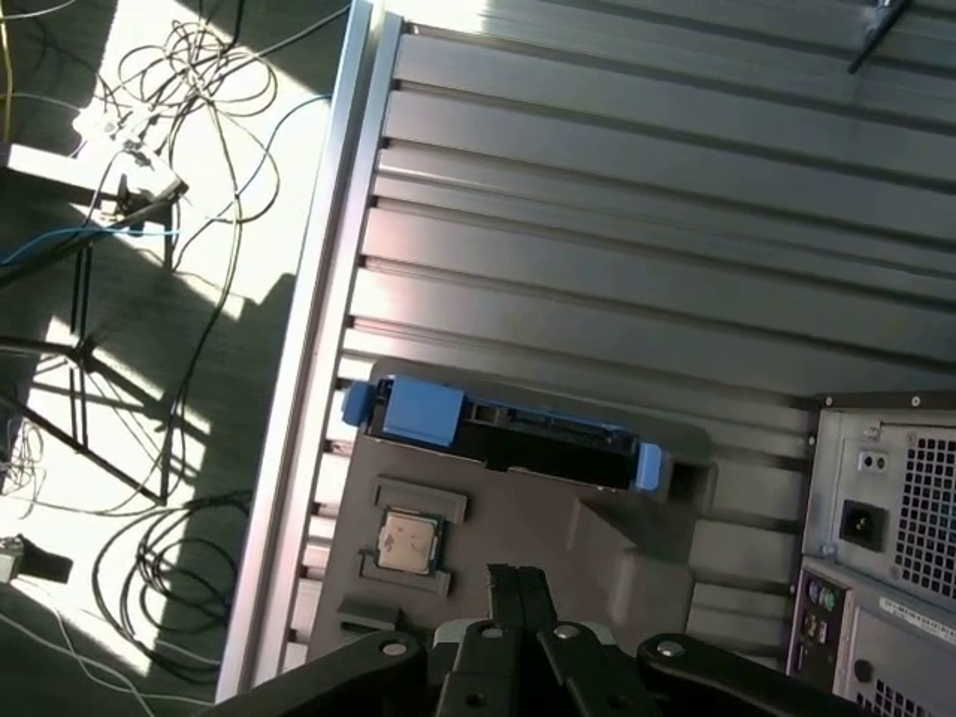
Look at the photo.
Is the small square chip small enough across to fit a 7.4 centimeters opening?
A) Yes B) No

A

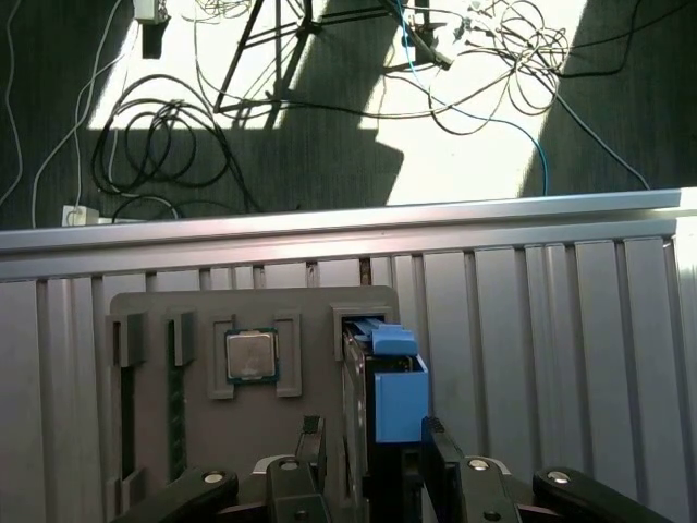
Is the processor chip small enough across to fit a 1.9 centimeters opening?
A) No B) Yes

A

